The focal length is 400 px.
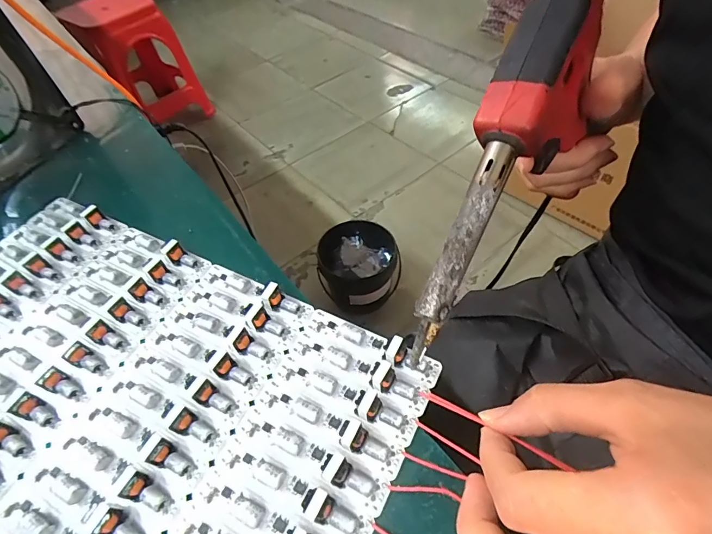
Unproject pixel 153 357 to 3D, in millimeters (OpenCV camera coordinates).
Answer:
(-109, 49, 214)

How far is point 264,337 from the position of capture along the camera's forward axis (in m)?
0.22

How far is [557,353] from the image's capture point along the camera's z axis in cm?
29.9

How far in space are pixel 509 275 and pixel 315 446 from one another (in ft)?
3.42

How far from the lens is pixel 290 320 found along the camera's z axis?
22.2 cm

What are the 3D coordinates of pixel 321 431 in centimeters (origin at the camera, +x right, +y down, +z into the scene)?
(-1.6, 7.7, 18.6)

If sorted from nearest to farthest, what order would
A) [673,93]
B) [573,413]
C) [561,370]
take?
[573,413] → [673,93] → [561,370]

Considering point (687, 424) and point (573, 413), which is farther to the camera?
point (573, 413)

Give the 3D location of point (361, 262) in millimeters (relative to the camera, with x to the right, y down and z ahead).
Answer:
(15, -11, 1034)

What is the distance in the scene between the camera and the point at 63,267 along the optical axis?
257 millimetres

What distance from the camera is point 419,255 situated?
1175mm

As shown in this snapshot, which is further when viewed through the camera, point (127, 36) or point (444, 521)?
point (127, 36)

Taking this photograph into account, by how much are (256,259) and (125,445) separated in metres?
0.12

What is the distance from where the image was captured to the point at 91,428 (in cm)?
19.5

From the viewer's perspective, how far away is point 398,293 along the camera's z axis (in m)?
1.09

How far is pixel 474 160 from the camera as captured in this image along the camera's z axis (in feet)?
4.54

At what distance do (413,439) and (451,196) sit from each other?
117.8 centimetres

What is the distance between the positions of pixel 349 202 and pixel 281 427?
1.20 metres

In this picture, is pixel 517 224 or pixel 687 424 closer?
pixel 687 424

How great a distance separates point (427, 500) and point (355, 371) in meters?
0.06

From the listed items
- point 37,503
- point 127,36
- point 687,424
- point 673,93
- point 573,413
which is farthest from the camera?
point 127,36

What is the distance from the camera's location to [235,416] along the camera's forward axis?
192 mm

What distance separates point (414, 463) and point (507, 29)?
2.18 meters
